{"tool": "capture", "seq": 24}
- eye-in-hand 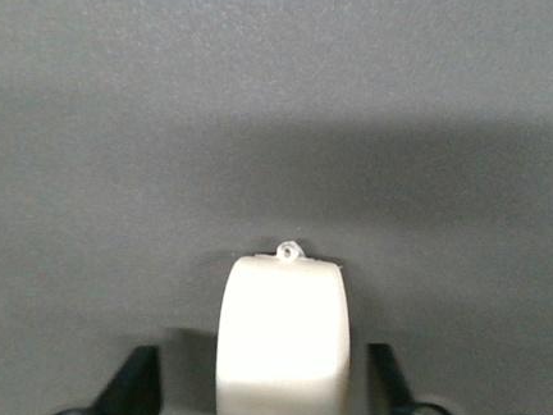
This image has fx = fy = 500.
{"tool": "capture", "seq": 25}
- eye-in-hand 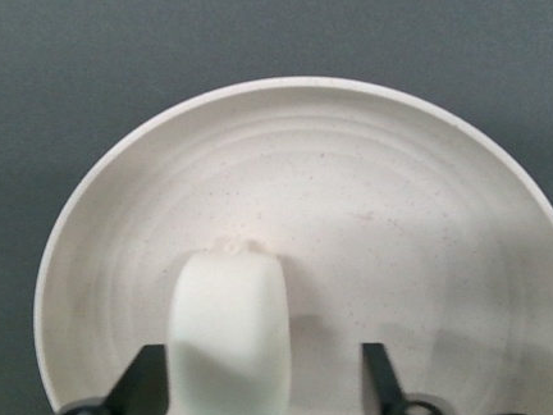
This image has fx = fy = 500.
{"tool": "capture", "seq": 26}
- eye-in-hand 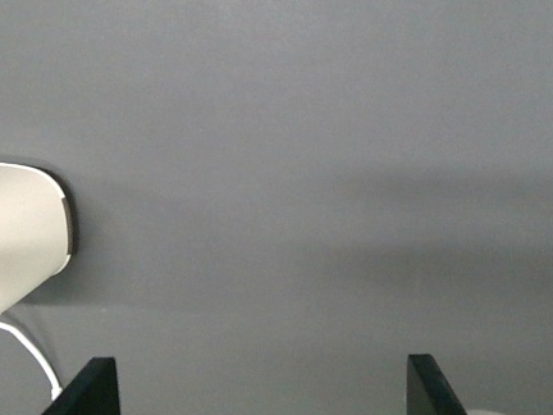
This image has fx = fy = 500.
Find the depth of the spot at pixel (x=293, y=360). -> Estimated at 61.1 centimetres.
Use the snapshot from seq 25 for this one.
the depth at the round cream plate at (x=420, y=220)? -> 18.5 centimetres or so.
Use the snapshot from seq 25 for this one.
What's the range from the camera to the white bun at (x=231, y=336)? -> Its depth is about 15.3 centimetres.
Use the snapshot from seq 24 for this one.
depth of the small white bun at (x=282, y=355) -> Looks like 13.5 centimetres.
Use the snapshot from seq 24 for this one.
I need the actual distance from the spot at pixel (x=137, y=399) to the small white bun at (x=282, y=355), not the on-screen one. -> Around 4.3 centimetres.
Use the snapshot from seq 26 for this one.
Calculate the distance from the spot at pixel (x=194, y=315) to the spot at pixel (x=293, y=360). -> Around 13.4 centimetres, point to point.
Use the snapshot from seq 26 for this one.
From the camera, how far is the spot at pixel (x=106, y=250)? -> It's roughly 59.7 centimetres from the lens.
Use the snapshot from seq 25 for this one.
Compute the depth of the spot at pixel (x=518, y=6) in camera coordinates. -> I'd say 16.8 centimetres.
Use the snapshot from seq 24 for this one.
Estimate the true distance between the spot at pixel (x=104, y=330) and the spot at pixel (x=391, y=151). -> About 11.3 centimetres, straight-line.
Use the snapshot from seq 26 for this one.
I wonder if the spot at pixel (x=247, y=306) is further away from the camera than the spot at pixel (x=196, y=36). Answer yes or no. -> yes
